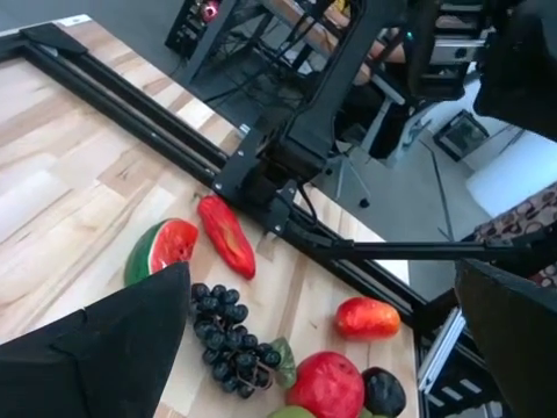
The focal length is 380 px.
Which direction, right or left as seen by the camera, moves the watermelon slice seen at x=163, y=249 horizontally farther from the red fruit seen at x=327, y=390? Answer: Left
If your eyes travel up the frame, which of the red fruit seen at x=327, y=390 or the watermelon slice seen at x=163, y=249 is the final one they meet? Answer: The watermelon slice
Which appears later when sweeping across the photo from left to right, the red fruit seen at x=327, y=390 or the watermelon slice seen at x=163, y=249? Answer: The red fruit
